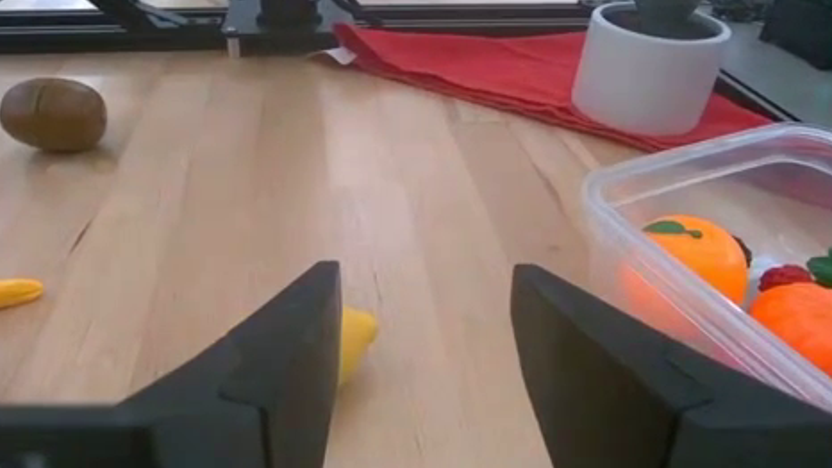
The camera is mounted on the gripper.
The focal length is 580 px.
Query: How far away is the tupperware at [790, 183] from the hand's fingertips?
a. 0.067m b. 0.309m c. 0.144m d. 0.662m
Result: b
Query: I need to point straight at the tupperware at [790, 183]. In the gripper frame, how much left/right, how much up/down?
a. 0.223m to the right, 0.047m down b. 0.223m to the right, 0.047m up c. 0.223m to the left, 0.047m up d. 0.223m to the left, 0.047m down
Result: a
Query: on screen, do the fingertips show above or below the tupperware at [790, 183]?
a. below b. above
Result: a
